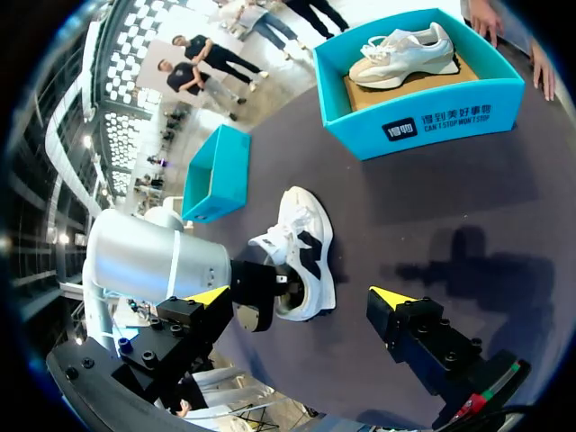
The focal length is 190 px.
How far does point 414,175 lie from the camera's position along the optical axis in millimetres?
298

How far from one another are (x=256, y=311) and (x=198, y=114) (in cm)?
614.6

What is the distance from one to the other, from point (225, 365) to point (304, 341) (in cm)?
283.1

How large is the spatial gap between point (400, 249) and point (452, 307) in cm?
14.9

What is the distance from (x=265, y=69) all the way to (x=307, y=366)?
3.71m

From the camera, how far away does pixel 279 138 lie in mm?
569

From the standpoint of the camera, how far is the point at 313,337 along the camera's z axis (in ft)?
1.28

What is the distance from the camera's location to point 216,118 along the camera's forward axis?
133.18 inches

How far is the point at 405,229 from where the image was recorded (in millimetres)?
302

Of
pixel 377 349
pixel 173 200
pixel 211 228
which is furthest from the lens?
pixel 173 200

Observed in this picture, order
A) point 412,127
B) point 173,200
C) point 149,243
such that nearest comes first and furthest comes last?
point 149,243 < point 412,127 < point 173,200

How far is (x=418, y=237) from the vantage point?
28.4 cm

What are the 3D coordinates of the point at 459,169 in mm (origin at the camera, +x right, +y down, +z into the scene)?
(283, -92, 239)

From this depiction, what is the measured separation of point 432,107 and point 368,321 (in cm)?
38.9

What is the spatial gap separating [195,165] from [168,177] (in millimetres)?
5929

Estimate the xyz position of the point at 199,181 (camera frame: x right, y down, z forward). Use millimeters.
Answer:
(-512, -203, 848)

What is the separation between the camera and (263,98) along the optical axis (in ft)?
7.40

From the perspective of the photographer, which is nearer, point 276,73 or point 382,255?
point 382,255

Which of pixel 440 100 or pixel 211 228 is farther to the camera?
pixel 211 228

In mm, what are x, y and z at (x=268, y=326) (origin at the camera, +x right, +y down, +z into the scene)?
(-49, 162, 257)

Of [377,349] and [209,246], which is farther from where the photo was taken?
[377,349]

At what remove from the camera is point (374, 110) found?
0.22m

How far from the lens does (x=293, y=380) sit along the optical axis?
0.40m
